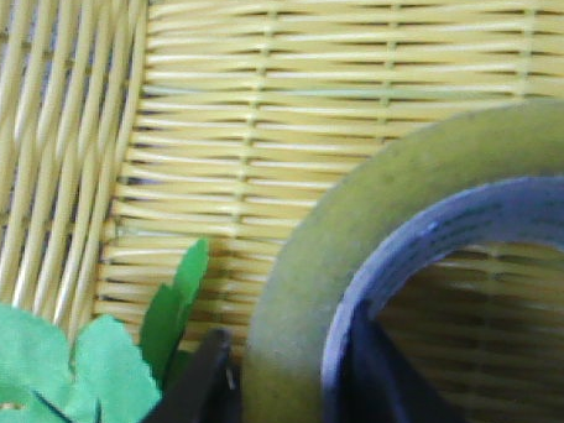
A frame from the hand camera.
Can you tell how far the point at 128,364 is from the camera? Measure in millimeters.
133 millimeters
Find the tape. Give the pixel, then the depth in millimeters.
411,208, 107 millimeters
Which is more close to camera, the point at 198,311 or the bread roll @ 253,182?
no bread roll visible
